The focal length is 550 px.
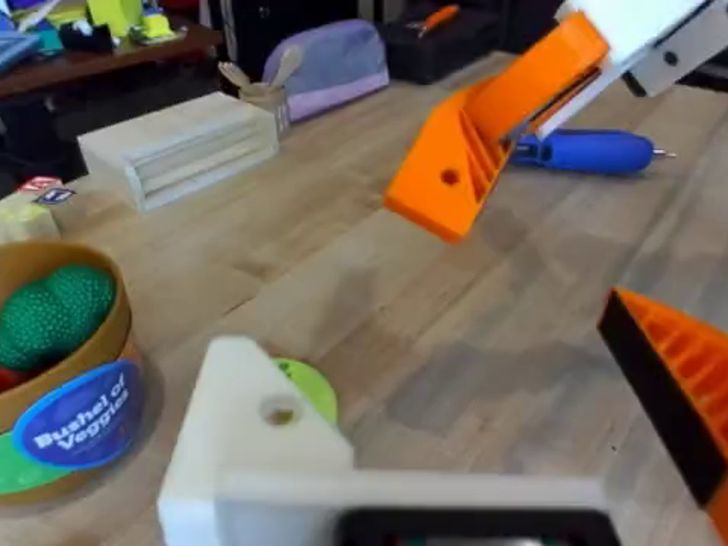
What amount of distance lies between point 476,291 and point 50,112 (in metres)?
1.423

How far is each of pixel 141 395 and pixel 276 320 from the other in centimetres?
12.0

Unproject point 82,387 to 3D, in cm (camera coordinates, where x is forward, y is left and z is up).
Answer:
(27.3, 14.1, -5.8)

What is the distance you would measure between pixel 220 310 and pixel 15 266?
14.7 centimetres

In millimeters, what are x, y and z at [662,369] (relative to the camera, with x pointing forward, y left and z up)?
(140, -74, -24)

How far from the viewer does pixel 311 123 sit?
74.7cm

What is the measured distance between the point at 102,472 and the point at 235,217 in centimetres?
29.2

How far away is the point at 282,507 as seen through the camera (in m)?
0.115

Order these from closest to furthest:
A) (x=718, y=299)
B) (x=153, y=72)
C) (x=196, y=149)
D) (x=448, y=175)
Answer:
(x=448, y=175) → (x=718, y=299) → (x=196, y=149) → (x=153, y=72)

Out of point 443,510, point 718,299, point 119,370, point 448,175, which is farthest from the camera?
point 718,299

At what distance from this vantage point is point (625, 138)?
1.942ft

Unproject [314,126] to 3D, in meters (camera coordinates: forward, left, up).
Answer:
(0.737, 0.066, 0.195)

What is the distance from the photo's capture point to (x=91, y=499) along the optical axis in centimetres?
31.1

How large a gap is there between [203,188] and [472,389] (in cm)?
38.4

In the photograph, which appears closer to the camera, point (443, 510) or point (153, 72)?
point (443, 510)

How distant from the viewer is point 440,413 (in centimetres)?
35.7

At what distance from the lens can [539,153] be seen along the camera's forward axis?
0.608 metres

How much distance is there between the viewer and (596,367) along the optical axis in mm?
388

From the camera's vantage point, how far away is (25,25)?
1.496 meters

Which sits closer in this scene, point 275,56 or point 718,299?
point 718,299

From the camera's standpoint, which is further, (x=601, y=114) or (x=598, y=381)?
(x=601, y=114)

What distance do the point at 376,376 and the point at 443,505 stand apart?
0.899 feet

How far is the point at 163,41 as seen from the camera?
152.6 centimetres
